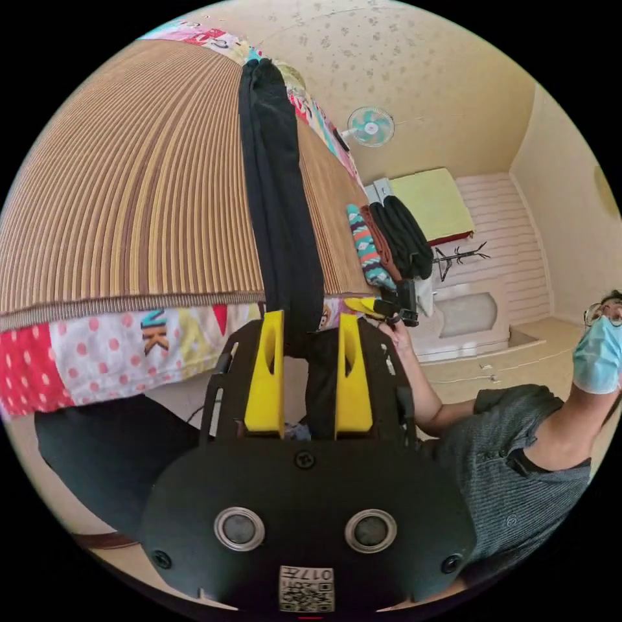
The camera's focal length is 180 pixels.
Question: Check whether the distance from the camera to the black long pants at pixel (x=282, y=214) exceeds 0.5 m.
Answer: No.

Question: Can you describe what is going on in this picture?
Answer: A black gripper with yellow jaws is at the edge of a bed, where a long dark garment lies across a striped mat. A person wearing a face mask is on the right, with a hand near a second yellow-tipped device. Behind them are a stack of clothes, a fan and a pale wall.

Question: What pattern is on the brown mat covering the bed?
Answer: Stripes

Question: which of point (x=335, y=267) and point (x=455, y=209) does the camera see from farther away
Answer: point (x=455, y=209)

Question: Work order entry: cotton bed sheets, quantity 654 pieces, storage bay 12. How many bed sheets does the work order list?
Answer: The work order lists 654 pieces.

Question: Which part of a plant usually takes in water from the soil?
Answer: The roots usually take in water from the soil.

